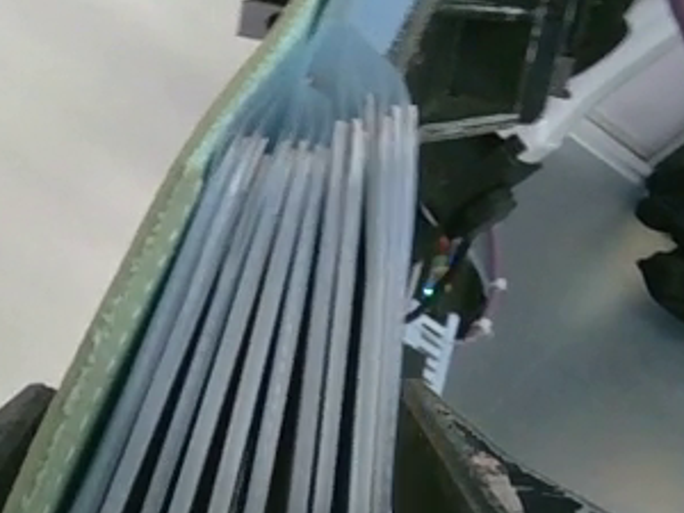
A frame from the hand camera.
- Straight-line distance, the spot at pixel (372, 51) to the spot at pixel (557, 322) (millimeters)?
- 672 mm
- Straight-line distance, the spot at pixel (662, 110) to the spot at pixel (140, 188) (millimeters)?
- 525 mm
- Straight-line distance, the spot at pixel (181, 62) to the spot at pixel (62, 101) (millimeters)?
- 108 mm
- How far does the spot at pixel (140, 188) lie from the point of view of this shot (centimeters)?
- 61.4 cm
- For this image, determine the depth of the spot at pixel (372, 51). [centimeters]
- 12.6 cm
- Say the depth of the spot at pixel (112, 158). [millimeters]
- 613 mm
